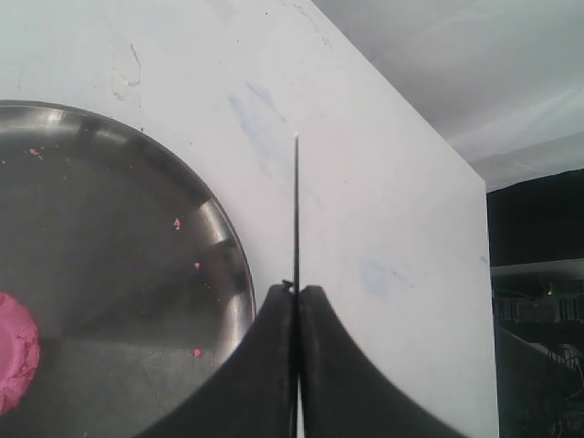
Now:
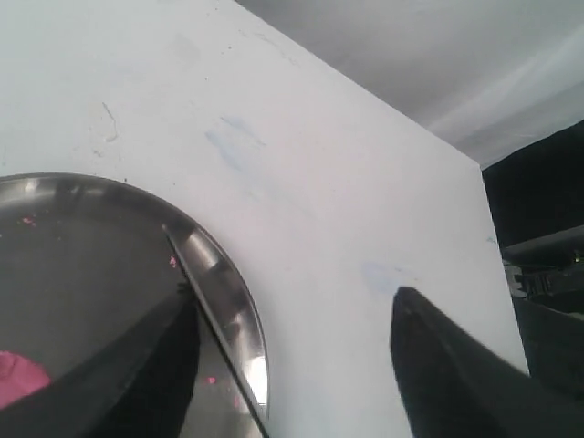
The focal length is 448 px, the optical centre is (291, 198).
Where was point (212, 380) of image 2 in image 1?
[197, 352]
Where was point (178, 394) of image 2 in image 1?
on the gripper
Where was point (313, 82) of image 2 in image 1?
[342, 67]
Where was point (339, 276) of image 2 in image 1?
[337, 269]
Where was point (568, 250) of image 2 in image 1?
[544, 282]
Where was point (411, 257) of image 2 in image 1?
[407, 263]
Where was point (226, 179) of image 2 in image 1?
[243, 149]
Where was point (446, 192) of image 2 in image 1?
[451, 204]
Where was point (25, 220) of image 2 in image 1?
[31, 151]
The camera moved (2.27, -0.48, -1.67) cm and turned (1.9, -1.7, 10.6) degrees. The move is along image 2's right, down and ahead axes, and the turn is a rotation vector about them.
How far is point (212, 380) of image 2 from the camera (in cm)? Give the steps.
Same point in image 1: (197, 352)
Lens distortion: small
Corrected for the turn = (197, 352) rotated by (-1.9, 1.7, -10.6) degrees = (241, 382)
Shift in x = 241 - 212 = 29 px
Pixels from centre = 241 - 291 = -50 px
Depth = (focal length · move right - pixels from centre · move ahead) / shift = (448 · 2.27 - (-50) · (-1.67)) / 29 = (1016.96 - 83.5) / 29 = 933.46 / 29 = 32.2 cm
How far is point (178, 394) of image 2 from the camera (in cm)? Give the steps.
Same point in image 1: it moves with the camera, so can't triangulate
Depth ≈ 10.0 cm
